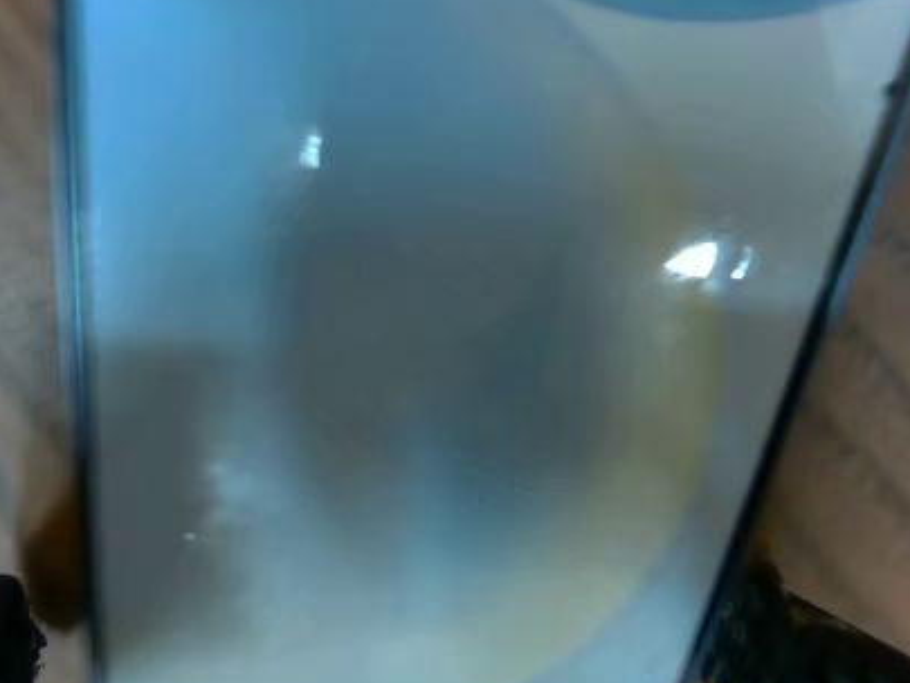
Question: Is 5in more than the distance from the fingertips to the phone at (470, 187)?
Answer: Yes

